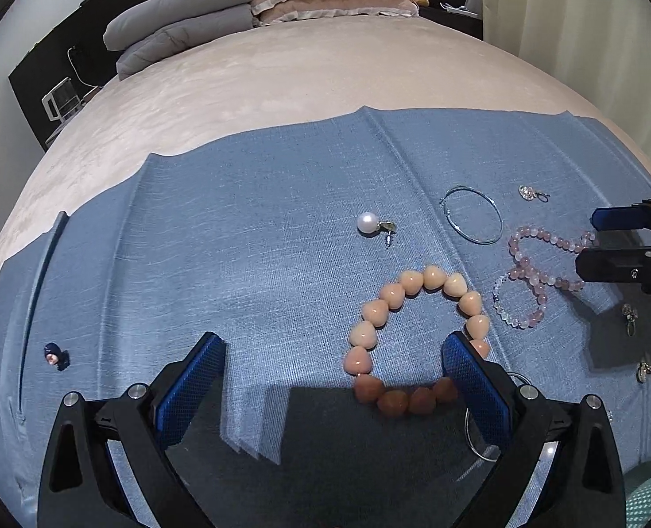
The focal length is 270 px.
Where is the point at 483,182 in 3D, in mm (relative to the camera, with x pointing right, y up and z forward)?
(112, 58, 164)

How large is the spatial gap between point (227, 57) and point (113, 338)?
1.939 feet

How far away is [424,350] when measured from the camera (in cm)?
11.2

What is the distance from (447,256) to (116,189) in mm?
280

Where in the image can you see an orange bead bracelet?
(377, 319)

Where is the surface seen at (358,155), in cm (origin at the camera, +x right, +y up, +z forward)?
(2.3, 7.6, 18.0)

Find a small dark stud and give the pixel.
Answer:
[53,357]

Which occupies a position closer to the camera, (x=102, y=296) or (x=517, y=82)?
(x=102, y=296)

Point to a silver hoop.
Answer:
[472,213]

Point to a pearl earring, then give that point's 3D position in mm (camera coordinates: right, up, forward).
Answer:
(370, 224), at (24, 21, 142)

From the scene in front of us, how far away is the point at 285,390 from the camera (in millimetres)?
106

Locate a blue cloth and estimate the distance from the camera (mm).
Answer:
[243,258], 142 mm

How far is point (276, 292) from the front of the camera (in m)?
0.130

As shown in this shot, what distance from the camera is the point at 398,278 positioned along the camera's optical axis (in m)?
0.128

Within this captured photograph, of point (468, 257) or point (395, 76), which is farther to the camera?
point (395, 76)

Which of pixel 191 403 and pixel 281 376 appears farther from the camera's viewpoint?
pixel 281 376

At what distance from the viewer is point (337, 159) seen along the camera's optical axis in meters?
0.179

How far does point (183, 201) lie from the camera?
6.57 inches

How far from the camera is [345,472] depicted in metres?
0.086

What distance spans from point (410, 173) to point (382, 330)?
0.108 meters

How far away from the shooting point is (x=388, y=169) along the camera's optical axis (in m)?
0.172

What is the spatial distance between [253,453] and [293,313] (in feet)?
0.220
